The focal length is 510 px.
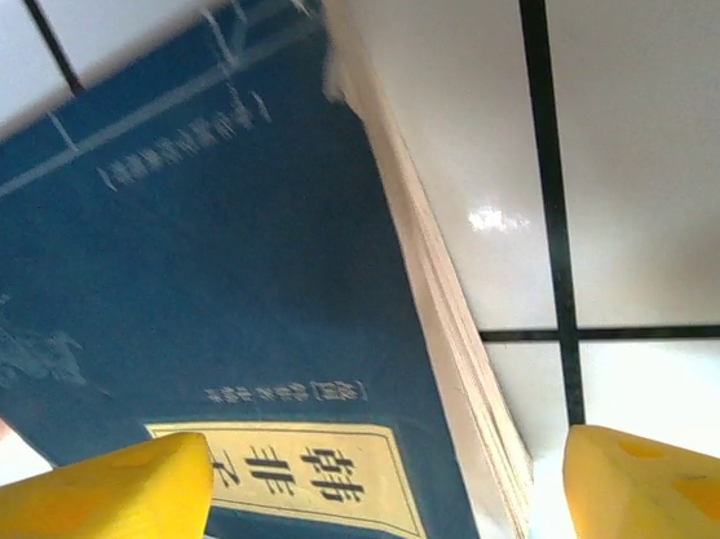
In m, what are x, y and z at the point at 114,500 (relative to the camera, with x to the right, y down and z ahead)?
(-0.032, 0.031, 0.068)

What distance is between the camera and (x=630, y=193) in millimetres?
90

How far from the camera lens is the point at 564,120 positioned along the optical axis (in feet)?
0.29

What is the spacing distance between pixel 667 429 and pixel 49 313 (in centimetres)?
16.8

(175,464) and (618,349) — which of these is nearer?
(175,464)

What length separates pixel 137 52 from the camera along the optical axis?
10.6cm

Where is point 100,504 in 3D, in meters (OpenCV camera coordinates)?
(-0.034, 0.031, 0.067)

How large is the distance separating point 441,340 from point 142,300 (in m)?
0.08

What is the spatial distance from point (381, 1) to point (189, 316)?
0.08m

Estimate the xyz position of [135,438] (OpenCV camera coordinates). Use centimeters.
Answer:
(-7.3, 5.5, 16.8)

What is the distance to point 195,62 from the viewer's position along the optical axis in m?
0.09

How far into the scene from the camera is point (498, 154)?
9.4cm

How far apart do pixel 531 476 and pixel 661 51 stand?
0.352 feet

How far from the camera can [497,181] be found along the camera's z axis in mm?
97

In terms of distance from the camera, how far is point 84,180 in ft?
0.39

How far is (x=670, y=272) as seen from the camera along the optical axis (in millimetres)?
95

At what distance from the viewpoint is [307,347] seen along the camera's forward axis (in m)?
0.12

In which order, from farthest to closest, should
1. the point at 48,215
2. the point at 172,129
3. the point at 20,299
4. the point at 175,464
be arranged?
the point at 20,299
the point at 48,215
the point at 172,129
the point at 175,464

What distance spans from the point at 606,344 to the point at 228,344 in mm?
88

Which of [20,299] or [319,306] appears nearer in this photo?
[319,306]

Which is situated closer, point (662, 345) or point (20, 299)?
point (662, 345)

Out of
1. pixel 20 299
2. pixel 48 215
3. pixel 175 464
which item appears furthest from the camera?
pixel 20 299
